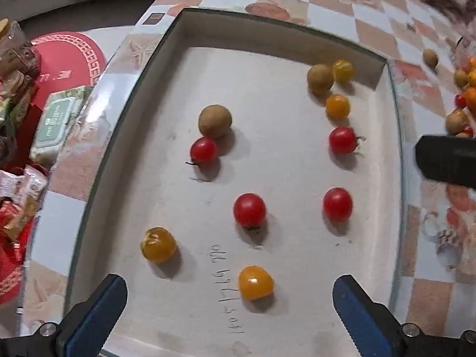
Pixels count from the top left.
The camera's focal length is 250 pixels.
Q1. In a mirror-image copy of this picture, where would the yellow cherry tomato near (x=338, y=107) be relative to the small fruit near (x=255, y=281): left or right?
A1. Left

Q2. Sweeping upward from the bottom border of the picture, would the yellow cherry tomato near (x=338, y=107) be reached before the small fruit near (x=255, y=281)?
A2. No

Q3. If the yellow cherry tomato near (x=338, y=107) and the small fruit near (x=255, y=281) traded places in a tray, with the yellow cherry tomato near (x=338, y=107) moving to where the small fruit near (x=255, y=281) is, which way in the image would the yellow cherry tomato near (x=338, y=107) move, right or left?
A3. Left

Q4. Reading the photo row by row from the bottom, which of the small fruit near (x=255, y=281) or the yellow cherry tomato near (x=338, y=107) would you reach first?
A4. The small fruit

